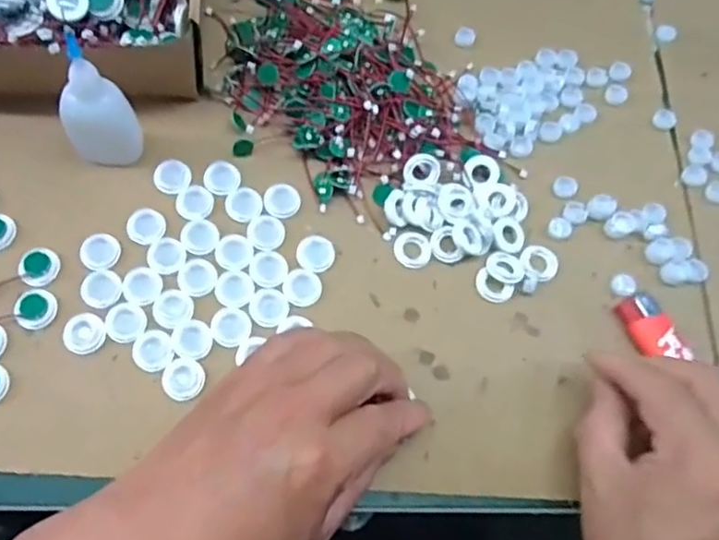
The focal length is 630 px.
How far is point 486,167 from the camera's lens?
16.50 inches

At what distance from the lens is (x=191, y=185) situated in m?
0.390

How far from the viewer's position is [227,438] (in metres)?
0.293

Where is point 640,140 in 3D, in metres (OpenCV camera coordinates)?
(0.191, -0.089, 0.453)

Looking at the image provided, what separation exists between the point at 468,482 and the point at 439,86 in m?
0.253

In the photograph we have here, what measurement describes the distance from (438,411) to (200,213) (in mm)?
183

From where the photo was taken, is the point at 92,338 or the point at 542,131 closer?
the point at 92,338

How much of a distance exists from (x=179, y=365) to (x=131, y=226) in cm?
9.1

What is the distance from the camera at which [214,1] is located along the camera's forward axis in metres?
0.444

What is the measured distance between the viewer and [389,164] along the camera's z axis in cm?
41.2

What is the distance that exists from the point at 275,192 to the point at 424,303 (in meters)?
0.115

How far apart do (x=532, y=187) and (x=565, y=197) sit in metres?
0.021

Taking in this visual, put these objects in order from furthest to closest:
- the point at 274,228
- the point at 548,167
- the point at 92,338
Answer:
the point at 548,167
the point at 274,228
the point at 92,338

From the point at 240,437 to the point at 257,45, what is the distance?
0.264m

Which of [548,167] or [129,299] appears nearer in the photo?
[129,299]

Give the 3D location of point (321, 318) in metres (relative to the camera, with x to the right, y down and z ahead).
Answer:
(-0.023, 0.028, 0.374)

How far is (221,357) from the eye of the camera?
1.173ft

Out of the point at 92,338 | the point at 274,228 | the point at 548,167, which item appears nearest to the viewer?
the point at 92,338

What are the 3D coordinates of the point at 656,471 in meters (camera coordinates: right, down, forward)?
(0.134, 0.091, 0.309)

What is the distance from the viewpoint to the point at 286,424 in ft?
0.952

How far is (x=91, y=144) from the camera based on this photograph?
365mm

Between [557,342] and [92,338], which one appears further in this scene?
[557,342]

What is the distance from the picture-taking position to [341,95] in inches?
16.12
